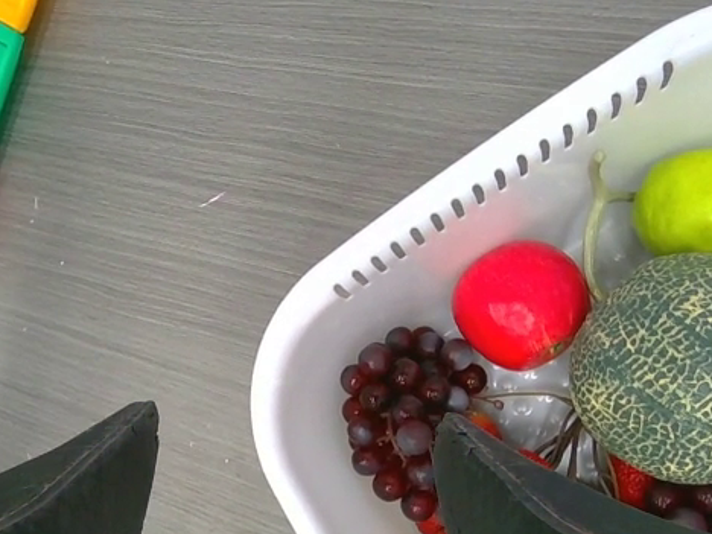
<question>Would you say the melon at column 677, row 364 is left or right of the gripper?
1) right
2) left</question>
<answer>1</answer>
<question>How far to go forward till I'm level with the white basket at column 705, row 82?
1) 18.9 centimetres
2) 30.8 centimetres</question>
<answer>1</answer>
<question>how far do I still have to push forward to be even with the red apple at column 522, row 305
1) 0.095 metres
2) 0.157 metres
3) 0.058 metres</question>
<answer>2</answer>
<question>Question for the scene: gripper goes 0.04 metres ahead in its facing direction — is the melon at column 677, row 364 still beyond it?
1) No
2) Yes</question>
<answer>2</answer>
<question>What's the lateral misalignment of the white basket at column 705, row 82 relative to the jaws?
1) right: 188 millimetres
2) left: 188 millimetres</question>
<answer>1</answer>
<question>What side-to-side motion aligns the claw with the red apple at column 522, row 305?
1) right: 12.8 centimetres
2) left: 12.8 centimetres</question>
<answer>1</answer>
